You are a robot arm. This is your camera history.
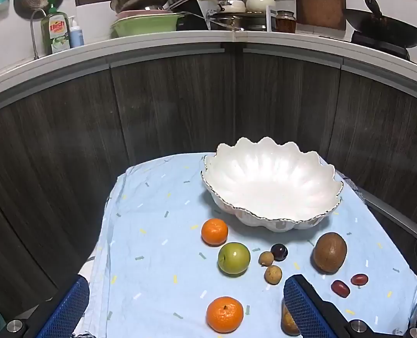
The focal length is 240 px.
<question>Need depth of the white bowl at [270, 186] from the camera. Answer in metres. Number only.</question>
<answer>0.511</answer>
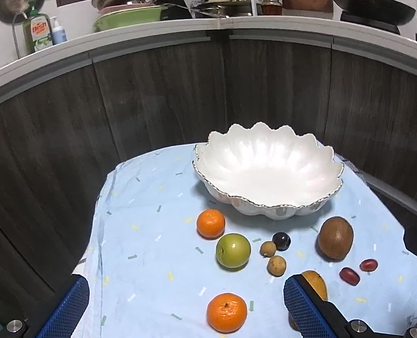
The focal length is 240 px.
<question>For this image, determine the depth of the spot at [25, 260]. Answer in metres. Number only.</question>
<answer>0.496</answer>
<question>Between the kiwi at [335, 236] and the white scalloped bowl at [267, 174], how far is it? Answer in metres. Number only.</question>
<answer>0.219</answer>
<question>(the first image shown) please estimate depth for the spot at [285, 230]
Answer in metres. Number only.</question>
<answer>0.356</answer>
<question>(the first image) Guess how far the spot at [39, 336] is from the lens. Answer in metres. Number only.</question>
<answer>0.047</answer>
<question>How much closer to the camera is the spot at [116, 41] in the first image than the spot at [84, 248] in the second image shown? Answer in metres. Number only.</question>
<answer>0.150</answer>
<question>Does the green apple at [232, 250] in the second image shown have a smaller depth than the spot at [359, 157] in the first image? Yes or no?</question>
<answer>Yes.</answer>
